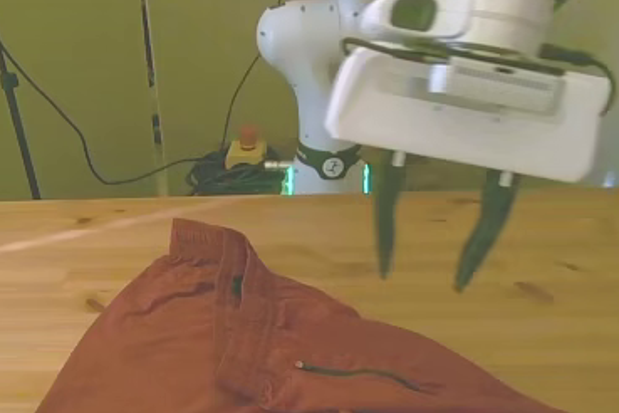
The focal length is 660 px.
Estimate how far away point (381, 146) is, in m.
0.488
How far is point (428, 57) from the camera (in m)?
0.463
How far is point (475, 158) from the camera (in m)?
0.485
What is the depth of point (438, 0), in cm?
44.7
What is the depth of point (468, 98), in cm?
47.9
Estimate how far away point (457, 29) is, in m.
0.446
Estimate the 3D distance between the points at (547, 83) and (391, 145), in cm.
11.8
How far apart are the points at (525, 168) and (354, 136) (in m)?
0.129
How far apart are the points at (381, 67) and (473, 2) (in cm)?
7.3
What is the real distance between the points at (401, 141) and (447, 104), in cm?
4.1
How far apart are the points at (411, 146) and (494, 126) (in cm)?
6.0
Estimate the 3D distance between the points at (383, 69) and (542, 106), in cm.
11.9
